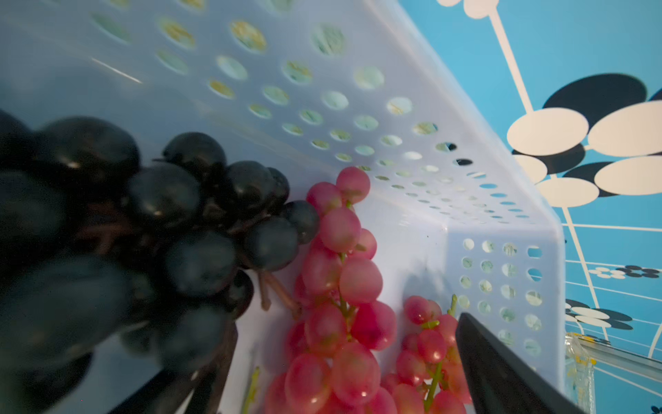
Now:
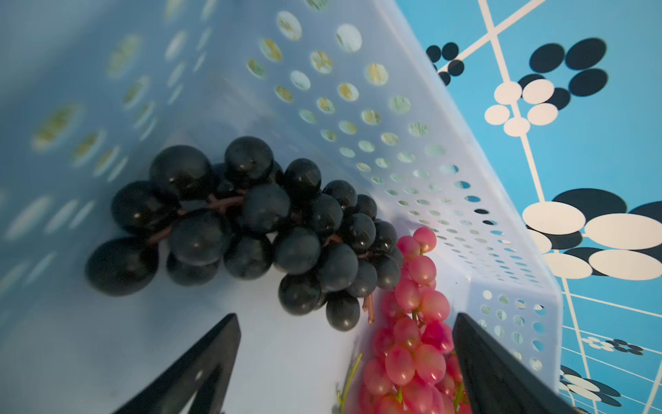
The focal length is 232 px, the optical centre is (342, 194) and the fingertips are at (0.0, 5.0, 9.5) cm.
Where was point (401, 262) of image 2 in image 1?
[311, 223]
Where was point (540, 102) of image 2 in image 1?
out of view
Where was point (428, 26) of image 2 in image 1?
out of view
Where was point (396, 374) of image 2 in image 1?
[299, 401]
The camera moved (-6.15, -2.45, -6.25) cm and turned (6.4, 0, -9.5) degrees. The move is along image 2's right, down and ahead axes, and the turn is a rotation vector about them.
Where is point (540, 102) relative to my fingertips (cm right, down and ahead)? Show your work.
Same point in image 1: out of view, so can't triangulate
Depth ≈ 20.2 cm
Right of the camera ≈ 17.2 cm
Down from the camera ≈ -7.5 cm
From the fingertips = (right, down, depth) − fingertips = (17.2, -7.5, 20.2) − (0.0, 5.0, 9.5) = (17.2, -12.5, 10.7) cm
Is that point where the fingertips would close? no
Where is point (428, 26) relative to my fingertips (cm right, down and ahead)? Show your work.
Same point in image 1: out of view, so can't triangulate
Depth ≈ 20.4 cm
Right of the camera ≈ 7.6 cm
Down from the camera ≈ -13.8 cm
From the fingertips = (right, down, depth) − fingertips = (7.6, -13.8, 20.4) − (0.0, 5.0, 9.5) = (7.6, -18.8, 10.9) cm
Is that point where the fingertips would close? no
